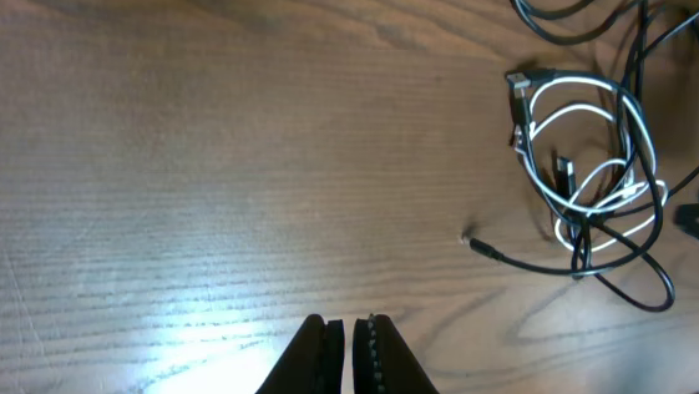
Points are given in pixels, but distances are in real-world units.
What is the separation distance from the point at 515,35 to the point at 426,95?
0.290ft

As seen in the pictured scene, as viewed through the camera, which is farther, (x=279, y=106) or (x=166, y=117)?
(x=279, y=106)

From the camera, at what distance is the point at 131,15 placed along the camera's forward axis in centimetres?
19.3

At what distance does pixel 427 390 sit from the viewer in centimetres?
6.3

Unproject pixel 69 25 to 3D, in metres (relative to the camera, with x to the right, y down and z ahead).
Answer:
(-0.129, -0.079, 0.184)

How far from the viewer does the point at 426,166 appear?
0.28m

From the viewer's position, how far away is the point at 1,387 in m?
0.20

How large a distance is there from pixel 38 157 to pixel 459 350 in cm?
30.7

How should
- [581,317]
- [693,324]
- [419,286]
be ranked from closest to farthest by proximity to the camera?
[419,286]
[581,317]
[693,324]

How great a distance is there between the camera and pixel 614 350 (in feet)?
1.38

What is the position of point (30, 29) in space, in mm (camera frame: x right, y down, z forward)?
(-142, -75, 179)

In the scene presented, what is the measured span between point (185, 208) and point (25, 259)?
76 millimetres

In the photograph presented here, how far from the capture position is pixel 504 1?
28.4 centimetres

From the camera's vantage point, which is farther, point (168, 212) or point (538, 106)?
point (538, 106)

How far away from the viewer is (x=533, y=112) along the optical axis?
31.4cm

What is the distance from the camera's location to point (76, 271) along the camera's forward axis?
203 mm

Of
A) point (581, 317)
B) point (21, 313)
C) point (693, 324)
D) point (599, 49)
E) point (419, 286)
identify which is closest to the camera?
point (21, 313)

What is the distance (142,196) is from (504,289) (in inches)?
10.94

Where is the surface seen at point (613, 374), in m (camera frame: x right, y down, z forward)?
(0.282, 0.190, 0.429)

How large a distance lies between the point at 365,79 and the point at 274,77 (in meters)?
0.06

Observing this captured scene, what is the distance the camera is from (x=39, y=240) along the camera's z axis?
19.4 centimetres

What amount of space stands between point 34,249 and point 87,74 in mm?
89

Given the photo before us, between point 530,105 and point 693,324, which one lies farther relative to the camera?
point 693,324
